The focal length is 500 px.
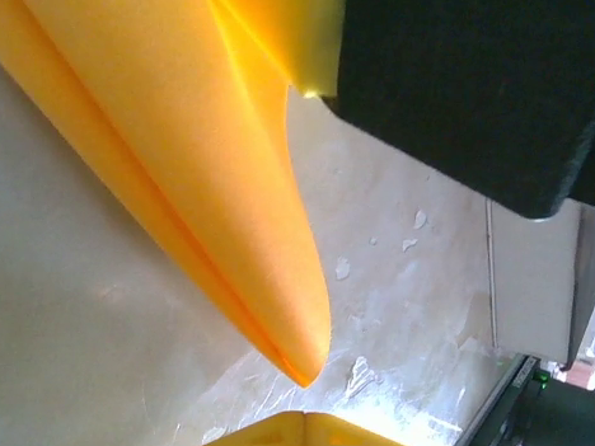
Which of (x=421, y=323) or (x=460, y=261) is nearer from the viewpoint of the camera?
(x=421, y=323)

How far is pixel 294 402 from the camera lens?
0.132m

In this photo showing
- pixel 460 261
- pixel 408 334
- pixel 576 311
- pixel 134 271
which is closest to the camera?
pixel 134 271

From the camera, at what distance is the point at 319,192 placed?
0.124 meters

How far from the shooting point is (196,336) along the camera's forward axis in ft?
0.327

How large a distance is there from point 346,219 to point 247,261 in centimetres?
6.1

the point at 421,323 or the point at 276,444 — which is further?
the point at 421,323

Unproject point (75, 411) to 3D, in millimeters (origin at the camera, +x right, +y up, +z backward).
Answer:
(-37, -31, -81)

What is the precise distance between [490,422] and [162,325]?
0.274 meters

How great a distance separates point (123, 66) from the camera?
61 millimetres

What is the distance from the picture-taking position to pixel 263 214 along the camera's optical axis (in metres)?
0.078

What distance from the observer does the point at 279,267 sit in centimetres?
8.3

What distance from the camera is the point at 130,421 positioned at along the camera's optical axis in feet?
0.295

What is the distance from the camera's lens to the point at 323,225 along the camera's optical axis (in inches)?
5.04

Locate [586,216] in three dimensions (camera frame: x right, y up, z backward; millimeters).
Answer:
(120, 3, -206)

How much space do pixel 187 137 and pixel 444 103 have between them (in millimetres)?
34

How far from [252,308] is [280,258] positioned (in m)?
0.010

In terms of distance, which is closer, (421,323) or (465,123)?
(465,123)

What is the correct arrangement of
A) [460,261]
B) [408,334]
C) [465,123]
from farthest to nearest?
1. [460,261]
2. [408,334]
3. [465,123]

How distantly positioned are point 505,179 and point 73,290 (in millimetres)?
66

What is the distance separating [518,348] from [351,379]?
0.535ft

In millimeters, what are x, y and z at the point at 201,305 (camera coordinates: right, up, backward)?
(-19, -17, -99)

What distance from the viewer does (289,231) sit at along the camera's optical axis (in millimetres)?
83
